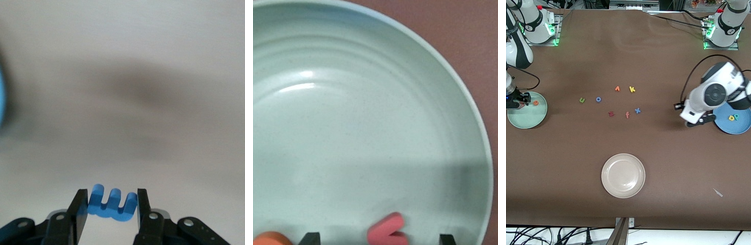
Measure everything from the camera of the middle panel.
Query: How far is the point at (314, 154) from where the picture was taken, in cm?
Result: 17.3 centimetres or so.
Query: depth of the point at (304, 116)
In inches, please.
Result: Roughly 6.7 inches.
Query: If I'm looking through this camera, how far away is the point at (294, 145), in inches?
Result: 6.8 inches, roughly.
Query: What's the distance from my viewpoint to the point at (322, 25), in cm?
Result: Around 15.9 centimetres.
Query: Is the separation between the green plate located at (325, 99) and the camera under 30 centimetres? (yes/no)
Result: yes
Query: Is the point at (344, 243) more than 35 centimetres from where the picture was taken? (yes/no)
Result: no
